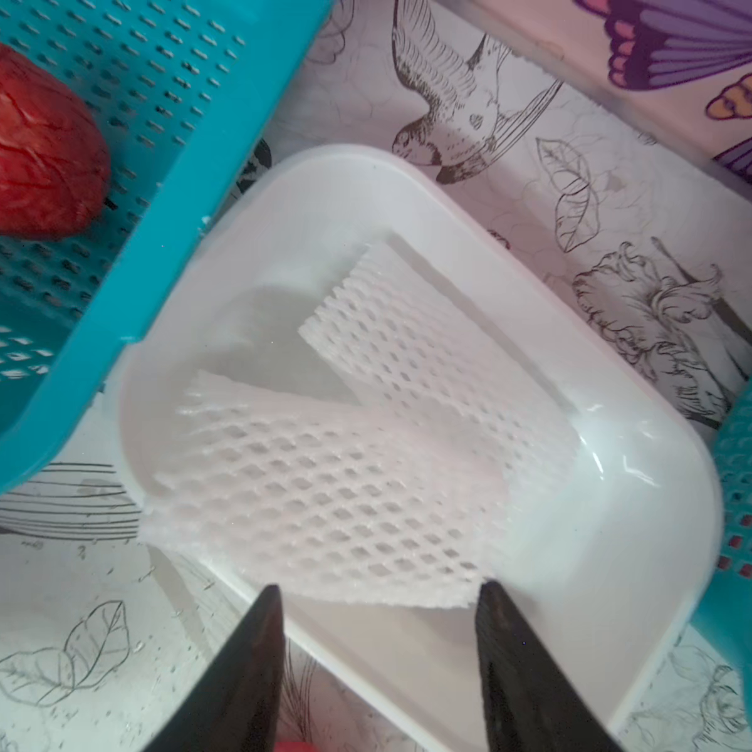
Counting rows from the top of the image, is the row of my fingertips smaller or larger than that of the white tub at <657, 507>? larger
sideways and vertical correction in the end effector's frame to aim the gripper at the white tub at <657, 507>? right: 5.1 inches, down: 2.2 inches
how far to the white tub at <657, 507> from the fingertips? about 6.6 inches
